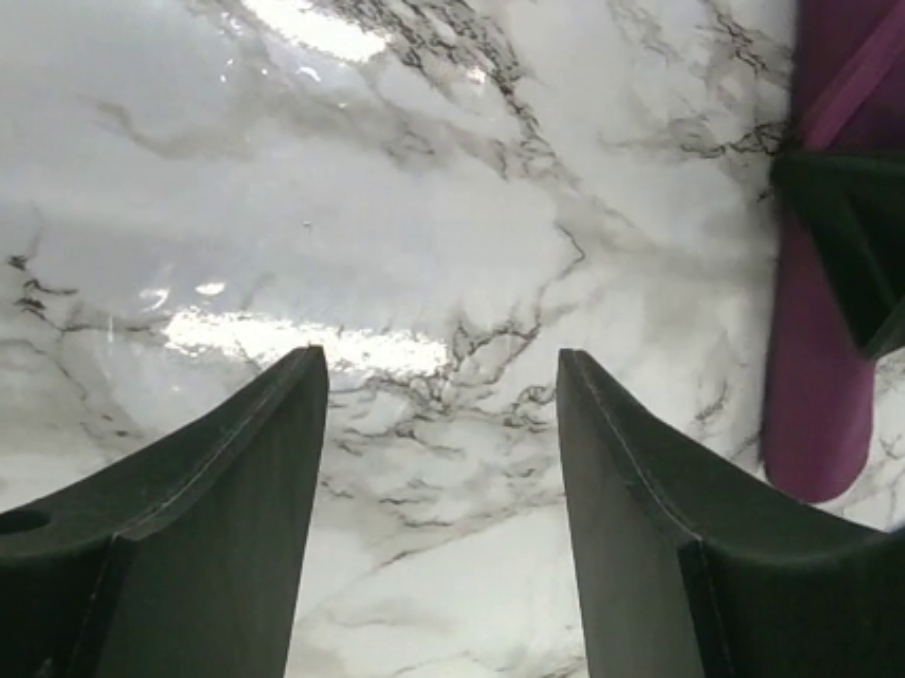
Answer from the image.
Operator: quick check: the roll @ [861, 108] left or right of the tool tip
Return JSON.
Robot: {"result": "right"}
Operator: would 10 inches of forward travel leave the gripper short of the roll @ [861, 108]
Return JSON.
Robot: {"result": false}
